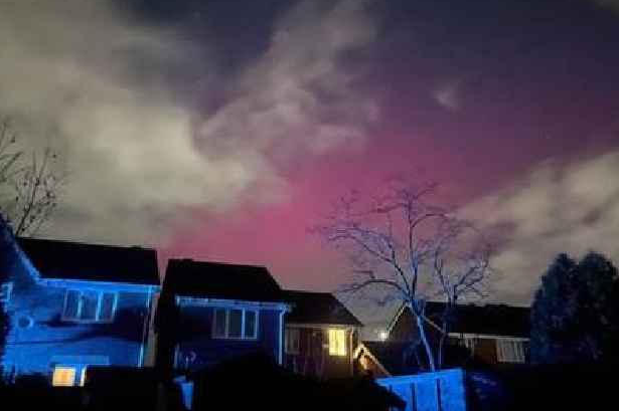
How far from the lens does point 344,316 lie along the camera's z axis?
37.8m

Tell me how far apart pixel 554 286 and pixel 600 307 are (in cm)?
262

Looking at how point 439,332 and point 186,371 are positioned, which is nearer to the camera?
point 186,371

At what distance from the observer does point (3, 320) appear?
666 inches

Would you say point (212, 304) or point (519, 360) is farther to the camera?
point (519, 360)

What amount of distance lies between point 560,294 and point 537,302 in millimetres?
1471

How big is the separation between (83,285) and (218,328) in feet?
26.5

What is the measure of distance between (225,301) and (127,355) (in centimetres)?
629

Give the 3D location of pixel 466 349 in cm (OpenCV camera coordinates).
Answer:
(1197, 1098, 3629)

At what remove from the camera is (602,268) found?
27.5 m

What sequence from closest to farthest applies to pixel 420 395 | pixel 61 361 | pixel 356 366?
1. pixel 420 395
2. pixel 61 361
3. pixel 356 366

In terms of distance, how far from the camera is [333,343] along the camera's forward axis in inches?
1416

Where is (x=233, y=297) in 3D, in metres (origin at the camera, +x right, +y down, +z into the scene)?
(-4.80, 5.83, 30.25)

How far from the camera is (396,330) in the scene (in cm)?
4228

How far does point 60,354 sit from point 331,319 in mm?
18704

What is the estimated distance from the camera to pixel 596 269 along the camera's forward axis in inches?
1085

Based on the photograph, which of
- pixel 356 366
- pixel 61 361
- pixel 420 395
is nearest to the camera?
pixel 420 395

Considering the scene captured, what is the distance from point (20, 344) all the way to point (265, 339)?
43.1 feet

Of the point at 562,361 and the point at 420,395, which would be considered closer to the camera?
the point at 420,395

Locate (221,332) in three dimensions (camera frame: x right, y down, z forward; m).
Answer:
(-5.32, 7.72, 29.25)

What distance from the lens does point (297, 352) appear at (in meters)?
34.7

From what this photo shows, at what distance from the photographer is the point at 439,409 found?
14686 millimetres

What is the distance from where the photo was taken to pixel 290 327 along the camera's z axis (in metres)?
35.5
